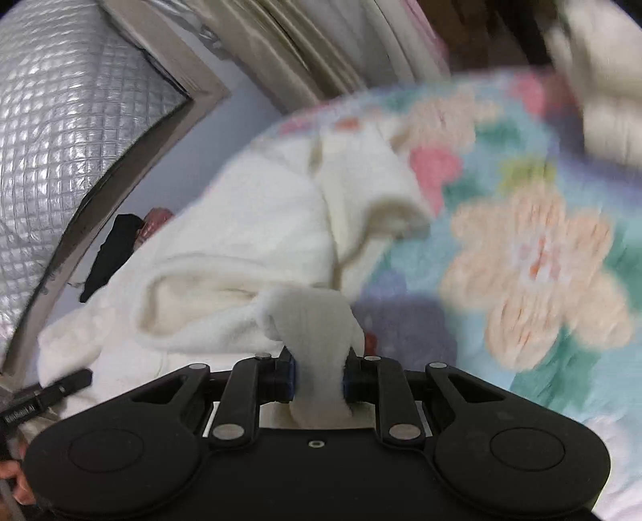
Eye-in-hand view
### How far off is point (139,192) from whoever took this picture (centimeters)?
100.0 cm.

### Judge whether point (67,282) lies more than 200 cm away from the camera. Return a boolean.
False

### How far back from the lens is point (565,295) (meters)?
0.148 m.

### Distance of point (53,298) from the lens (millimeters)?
858 mm.

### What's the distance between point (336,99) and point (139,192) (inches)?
33.7 in.

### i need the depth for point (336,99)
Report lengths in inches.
41.6 in.

